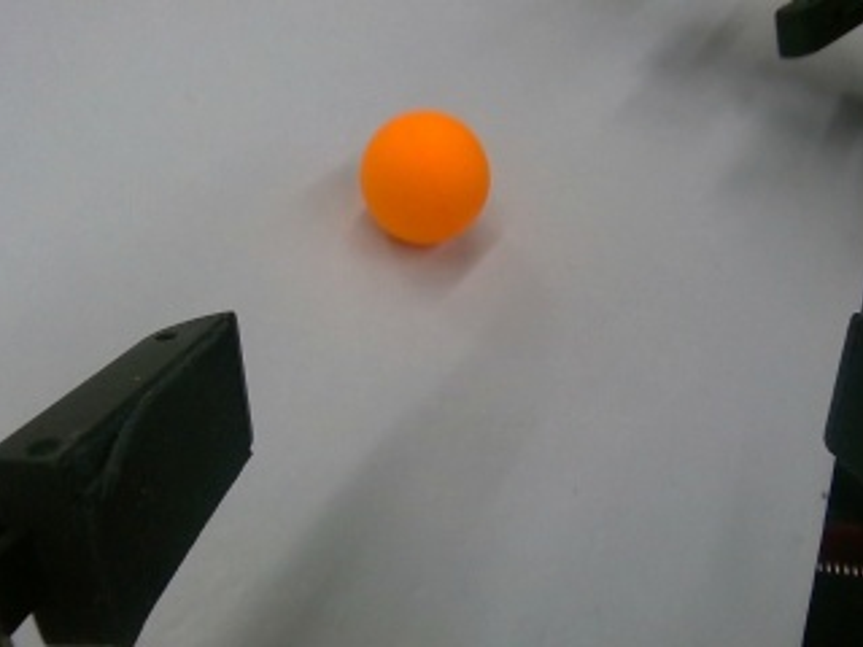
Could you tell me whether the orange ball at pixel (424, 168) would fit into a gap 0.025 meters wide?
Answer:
no
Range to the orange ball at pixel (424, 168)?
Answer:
16.7 centimeters
